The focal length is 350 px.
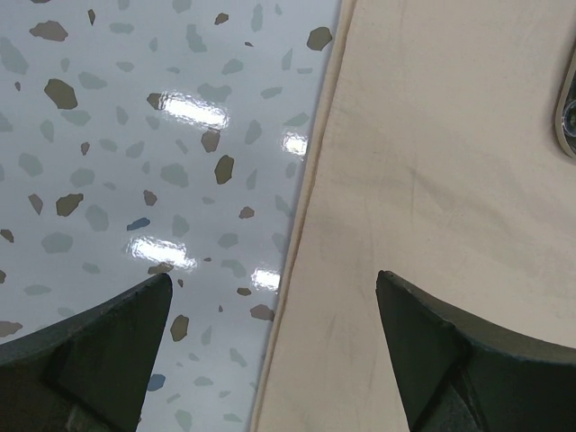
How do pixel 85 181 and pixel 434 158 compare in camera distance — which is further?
pixel 434 158

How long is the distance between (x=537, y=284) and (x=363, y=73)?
0.739 feet

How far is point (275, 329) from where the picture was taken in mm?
264

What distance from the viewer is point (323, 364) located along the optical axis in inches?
10.70

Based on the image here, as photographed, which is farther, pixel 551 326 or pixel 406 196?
pixel 551 326

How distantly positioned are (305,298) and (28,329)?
19.4 cm

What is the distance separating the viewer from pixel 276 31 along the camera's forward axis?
0.780 feet

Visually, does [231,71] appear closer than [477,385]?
No

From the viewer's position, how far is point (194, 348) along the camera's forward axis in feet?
0.85

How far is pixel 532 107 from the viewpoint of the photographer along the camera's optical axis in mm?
269

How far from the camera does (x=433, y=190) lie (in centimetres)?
26.6

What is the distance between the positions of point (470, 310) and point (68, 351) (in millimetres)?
287

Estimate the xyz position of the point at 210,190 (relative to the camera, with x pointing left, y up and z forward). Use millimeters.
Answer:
(58, 20, 245)

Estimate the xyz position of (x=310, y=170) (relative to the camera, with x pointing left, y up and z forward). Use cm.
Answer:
(-1.2, 3.5, 25.3)

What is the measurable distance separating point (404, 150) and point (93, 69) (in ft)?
0.72

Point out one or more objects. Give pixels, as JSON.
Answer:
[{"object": "tray", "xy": [569, 117]}]

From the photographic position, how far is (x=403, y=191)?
263 millimetres

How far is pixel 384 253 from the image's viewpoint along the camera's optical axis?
0.878ft
